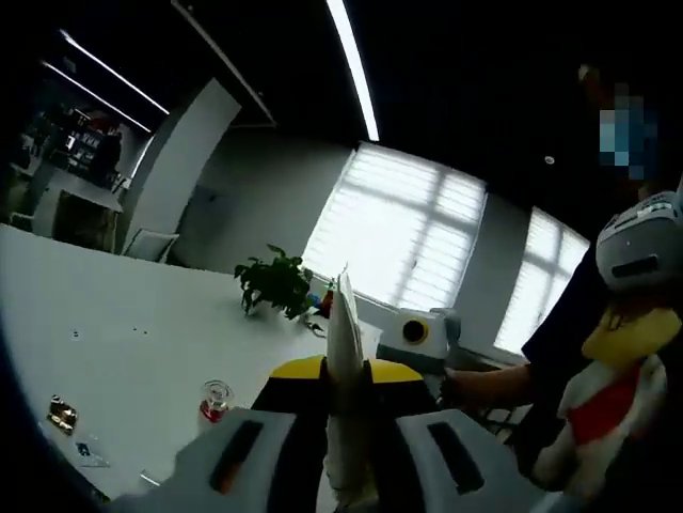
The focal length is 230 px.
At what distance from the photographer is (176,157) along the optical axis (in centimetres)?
192.3

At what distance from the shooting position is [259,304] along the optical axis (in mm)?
951

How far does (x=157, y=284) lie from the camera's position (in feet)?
2.22

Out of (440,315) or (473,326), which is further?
(473,326)

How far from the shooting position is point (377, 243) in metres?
2.50

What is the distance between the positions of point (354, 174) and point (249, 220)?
151.3 centimetres

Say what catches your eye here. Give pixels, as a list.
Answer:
- tube (344,353)
- small flat packets (62,415)
- white table (128,342)

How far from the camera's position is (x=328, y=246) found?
2.61m

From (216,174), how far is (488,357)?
4587mm

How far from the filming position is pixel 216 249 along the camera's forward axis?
2.83 metres

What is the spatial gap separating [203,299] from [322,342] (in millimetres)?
595

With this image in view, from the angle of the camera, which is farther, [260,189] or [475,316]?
[260,189]

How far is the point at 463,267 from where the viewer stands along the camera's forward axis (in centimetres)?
225.5

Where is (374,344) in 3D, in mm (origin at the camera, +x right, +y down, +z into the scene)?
(169, 551, 1318)

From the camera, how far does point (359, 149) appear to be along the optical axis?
9.044ft

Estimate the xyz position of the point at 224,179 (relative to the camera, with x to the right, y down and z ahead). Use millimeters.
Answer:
(-1918, -1202, 3021)

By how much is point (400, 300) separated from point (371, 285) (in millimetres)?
355

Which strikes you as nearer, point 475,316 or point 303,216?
point 475,316
